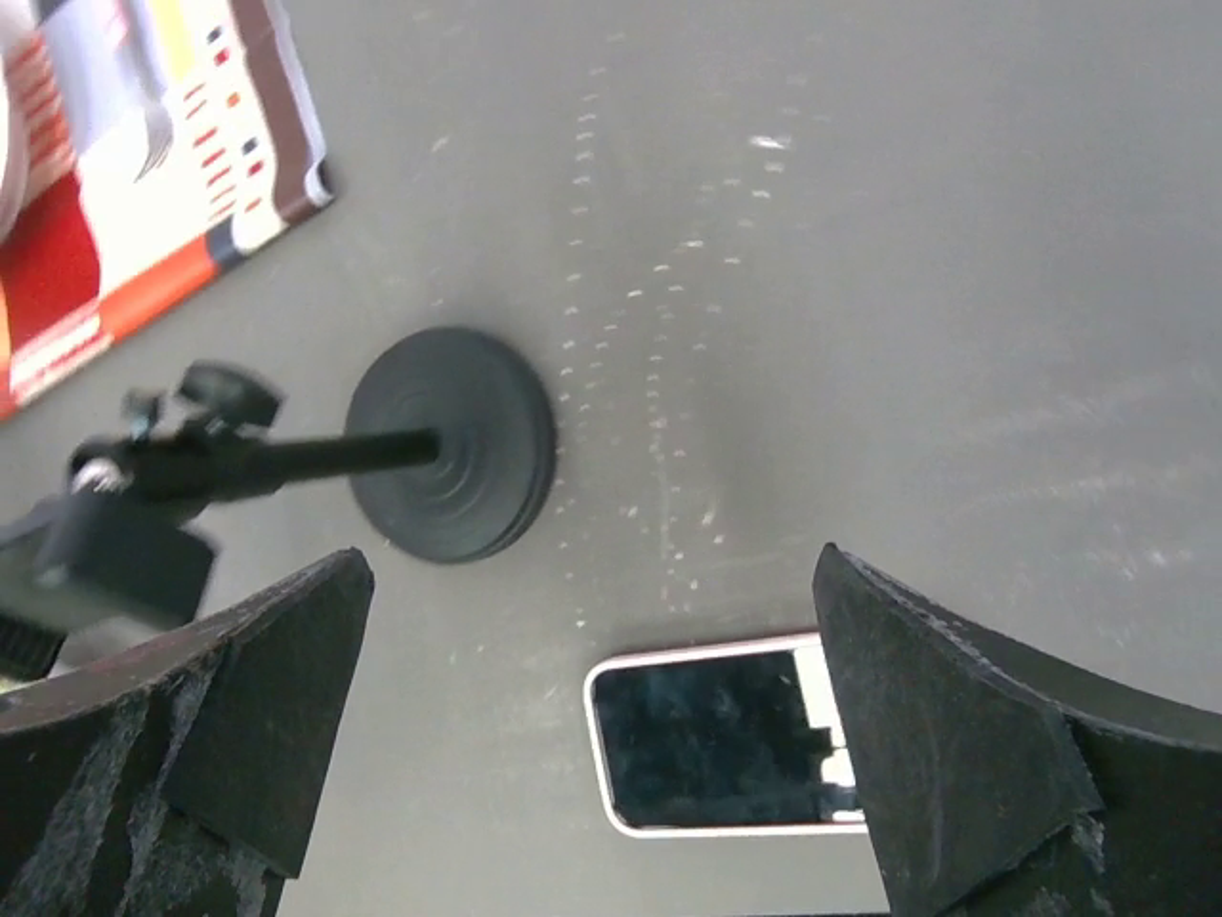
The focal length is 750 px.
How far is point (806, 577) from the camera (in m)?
0.301
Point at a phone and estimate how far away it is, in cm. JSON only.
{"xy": [718, 740], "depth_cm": 30.6}
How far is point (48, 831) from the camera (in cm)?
6.3
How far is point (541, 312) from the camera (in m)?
0.344
